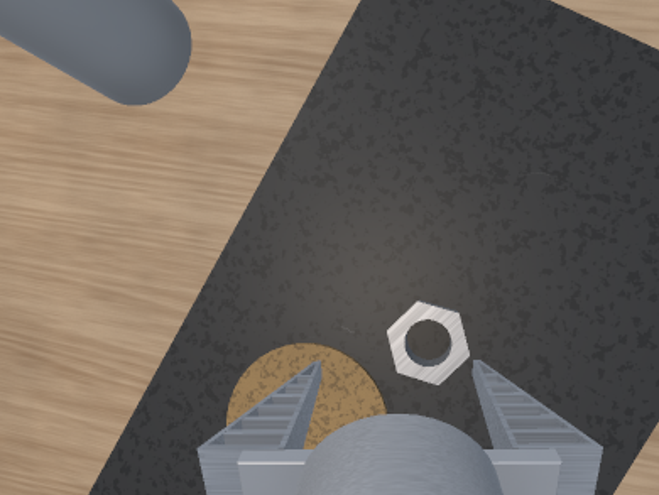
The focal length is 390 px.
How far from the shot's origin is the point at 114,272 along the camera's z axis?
27.4 centimetres

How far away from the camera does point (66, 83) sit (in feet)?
0.975

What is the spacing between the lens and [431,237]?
218 millimetres

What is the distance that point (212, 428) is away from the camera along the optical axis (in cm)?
24.4

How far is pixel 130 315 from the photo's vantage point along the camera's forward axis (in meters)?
0.267

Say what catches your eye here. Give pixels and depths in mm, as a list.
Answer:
- nut [428, 367]: 192 mm

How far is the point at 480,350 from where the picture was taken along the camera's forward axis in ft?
0.668

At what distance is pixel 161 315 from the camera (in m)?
0.261

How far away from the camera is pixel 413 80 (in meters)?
0.231

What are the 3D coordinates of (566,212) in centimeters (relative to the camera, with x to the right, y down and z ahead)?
(13.1, -1.9, 19.9)

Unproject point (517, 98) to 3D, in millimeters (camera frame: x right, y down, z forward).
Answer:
(108, -82, 213)
